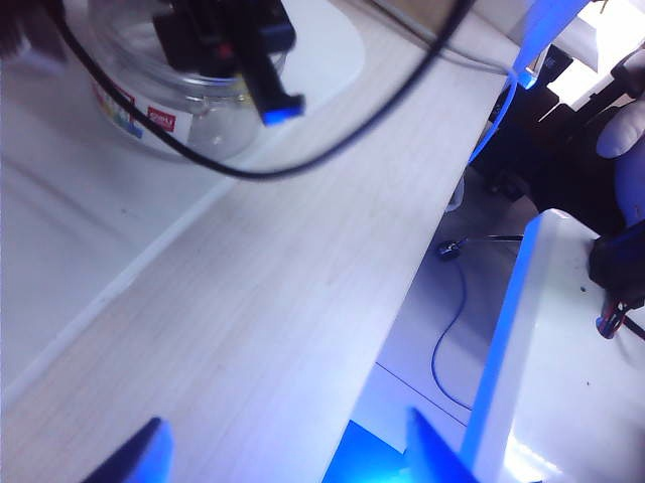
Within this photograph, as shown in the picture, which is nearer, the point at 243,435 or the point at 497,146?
the point at 243,435

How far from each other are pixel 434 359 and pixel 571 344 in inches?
36.86

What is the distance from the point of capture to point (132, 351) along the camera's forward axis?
0.265 meters

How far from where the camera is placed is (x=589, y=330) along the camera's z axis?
0.401 m

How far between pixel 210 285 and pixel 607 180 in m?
1.145

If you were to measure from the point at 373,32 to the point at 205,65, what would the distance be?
333 mm

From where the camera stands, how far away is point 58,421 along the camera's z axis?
0.237m

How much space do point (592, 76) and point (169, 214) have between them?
1.400m

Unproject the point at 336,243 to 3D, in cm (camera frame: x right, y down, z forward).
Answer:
(0.4, 0.0, 35.3)

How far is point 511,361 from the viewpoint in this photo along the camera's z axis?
369 mm

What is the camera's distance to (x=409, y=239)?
0.384 meters

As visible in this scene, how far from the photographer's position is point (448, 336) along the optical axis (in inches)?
52.82

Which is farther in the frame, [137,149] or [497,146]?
[497,146]

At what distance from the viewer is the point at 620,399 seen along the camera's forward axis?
0.381 metres

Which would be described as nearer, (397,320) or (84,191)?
(84,191)

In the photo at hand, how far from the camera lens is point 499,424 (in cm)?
33.6

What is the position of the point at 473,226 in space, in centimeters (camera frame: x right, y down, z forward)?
(48.8, -5.5, 157.6)
